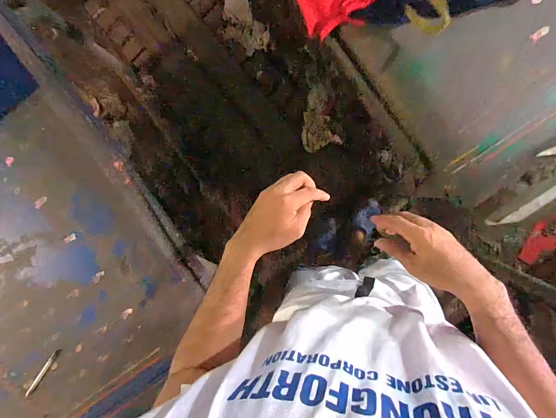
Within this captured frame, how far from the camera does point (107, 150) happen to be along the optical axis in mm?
694

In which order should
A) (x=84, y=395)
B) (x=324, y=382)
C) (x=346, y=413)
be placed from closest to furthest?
(x=346, y=413), (x=324, y=382), (x=84, y=395)

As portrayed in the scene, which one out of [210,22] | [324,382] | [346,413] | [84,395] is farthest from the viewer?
[210,22]

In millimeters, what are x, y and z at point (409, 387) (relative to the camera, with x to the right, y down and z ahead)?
(127, 172, 297)

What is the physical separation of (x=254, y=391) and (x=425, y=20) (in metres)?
0.562

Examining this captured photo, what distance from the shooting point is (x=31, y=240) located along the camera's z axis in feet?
2.187

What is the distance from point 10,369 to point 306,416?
2.623ft

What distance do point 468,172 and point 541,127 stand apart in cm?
12.9

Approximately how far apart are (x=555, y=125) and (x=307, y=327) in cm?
51.3

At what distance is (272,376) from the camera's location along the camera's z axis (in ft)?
0.983

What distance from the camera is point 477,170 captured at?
52.0 centimetres

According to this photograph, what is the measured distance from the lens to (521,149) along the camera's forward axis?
50.8 centimetres

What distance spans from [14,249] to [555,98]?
107.9 cm

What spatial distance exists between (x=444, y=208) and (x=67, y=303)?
81.3 centimetres

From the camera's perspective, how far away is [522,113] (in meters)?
0.509

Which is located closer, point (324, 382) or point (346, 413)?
point (346, 413)

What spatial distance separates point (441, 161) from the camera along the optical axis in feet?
1.797

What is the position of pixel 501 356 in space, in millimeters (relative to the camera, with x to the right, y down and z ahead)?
(273, 180, 377)

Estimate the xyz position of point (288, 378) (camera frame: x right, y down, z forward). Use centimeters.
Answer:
(1.0, 16.2, 29.5)

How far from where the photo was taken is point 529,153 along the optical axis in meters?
0.508

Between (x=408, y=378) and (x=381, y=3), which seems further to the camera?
(x=381, y=3)

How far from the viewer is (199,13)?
58.57 inches

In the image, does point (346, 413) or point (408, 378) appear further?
point (408, 378)
